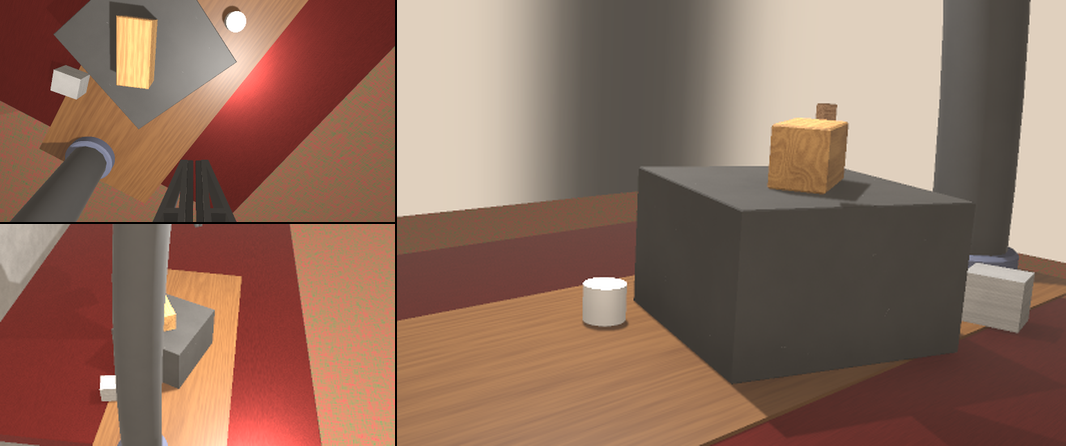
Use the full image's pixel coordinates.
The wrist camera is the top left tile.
depth from camera for the box @ (176, 47)
Answer in inches.
Answer: about 11.1 inches
depth from camera for the cap @ (235, 21)
Answer in inches.
Answer: about 13.3 inches
depth from camera for the block @ (135, 51)
Answer in inches.
Answer: about 9.6 inches
depth from camera for the spot at (40, 52)
Answer in inches.
Answer: about 14.9 inches
depth from camera for the spot at (26, 151)
Answer in inches.
Answer: about 59.4 inches
depth from camera for the spot at (211, 67)
Answer in inches.
Answer: about 11.5 inches
